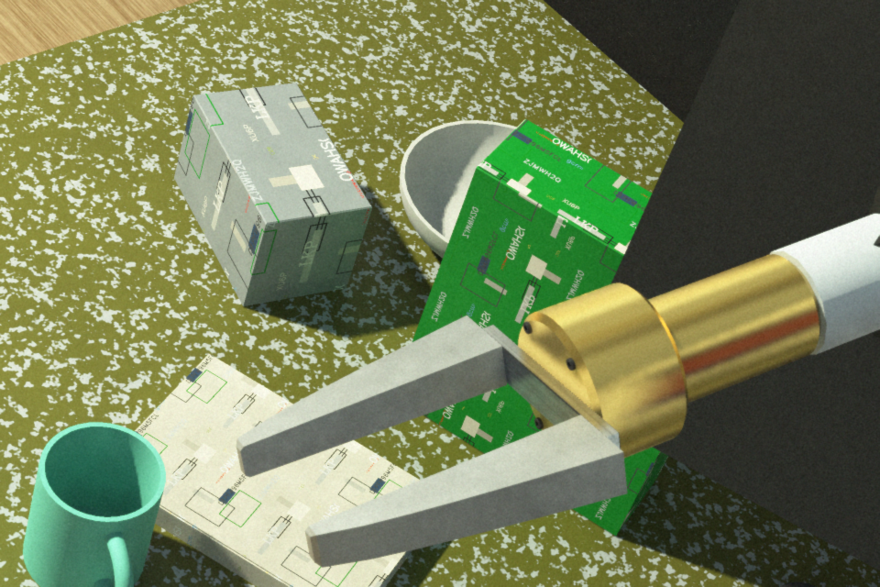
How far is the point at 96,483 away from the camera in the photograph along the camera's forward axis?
1.167 meters

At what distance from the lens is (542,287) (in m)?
1.195

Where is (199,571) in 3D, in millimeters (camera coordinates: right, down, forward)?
(-139, 160, 1174)

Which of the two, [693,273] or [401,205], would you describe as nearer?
[693,273]

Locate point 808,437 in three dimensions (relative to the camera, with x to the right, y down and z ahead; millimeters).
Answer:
(198, 78, 1095)

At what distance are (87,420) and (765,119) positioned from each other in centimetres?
47.0

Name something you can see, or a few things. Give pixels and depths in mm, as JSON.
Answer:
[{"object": "book", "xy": [264, 503], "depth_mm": 1199}]

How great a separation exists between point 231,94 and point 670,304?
61.6cm

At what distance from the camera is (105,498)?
1.175 meters

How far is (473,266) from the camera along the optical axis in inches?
47.77

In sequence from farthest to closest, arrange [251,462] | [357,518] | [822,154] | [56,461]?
[56,461] > [822,154] > [251,462] > [357,518]

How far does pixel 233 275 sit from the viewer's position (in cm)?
133.5

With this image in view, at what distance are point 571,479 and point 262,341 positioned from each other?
60.0 centimetres

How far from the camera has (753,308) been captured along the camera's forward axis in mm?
802

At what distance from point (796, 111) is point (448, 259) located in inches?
11.74

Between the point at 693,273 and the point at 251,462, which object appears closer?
the point at 251,462

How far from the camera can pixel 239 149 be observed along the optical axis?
1.319m

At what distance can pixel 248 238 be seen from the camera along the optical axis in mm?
1304
